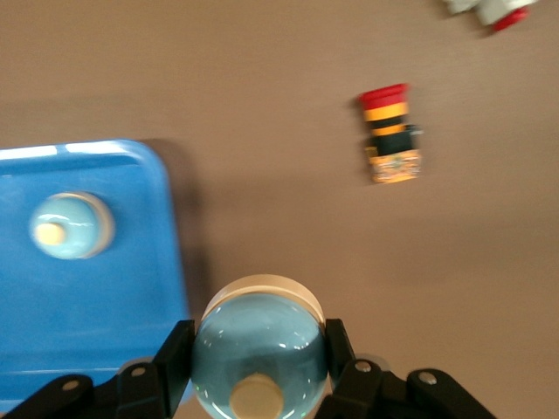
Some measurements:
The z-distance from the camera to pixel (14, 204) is 0.330 meters.
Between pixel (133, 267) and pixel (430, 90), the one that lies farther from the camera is pixel (133, 267).
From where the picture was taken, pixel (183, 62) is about 0.296 meters away.
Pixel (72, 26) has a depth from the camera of 0.295 meters.
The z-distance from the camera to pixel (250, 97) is 0.299 meters.
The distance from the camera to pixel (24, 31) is 0.298 meters.
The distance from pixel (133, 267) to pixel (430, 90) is 0.323 meters.
